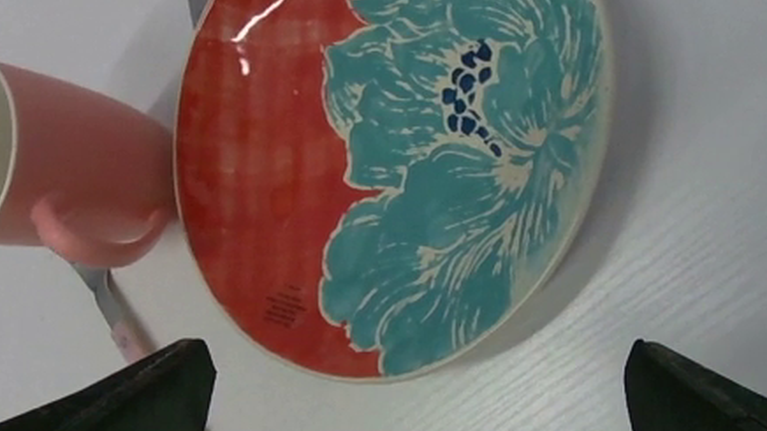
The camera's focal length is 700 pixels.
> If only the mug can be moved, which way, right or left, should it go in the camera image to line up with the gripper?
Right
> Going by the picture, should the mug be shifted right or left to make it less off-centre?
Right
